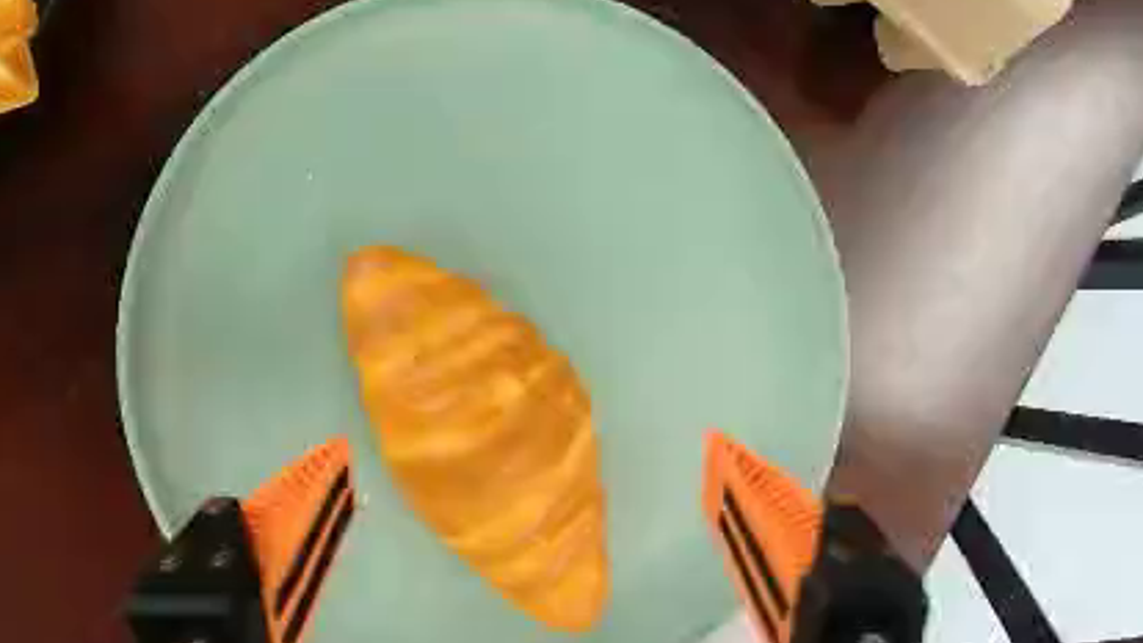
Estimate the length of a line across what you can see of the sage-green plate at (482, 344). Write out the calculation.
Actual size ~ 25.1 cm
Edge pixels: (244, 66), (722, 623)
Size in the image = sqrt((722 - 244)**2 + (623 - 66)**2) = 734 px
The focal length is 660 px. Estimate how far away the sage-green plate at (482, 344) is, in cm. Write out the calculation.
Distance = focal length * actual size / size in the image = 660 * 25.1 / 734 = 22.6 cm
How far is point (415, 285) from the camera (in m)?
0.203
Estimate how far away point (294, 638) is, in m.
0.152
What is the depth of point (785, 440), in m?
0.255
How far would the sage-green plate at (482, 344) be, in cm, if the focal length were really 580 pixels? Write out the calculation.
Distance = focal length * actual size / size in the image = 580 * 25.1 / 734 = 19.8 cm
